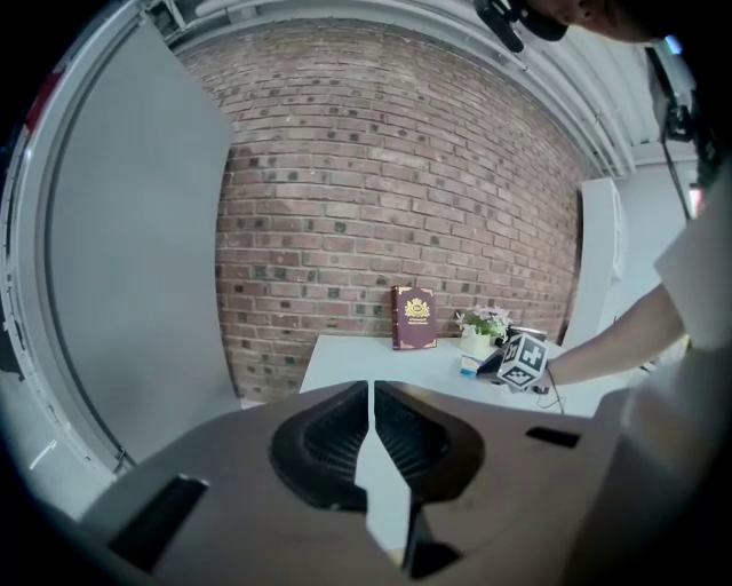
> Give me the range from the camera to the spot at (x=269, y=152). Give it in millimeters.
Approximately 474 mm
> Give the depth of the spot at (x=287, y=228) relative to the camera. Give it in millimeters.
Approximately 547 mm
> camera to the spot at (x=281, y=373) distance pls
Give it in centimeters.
Approximately 65.2 cm
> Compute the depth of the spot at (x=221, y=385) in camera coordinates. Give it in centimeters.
Approximately 48.7 cm
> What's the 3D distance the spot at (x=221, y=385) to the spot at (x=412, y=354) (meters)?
Approximately 0.723 m
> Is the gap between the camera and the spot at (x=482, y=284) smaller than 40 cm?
No
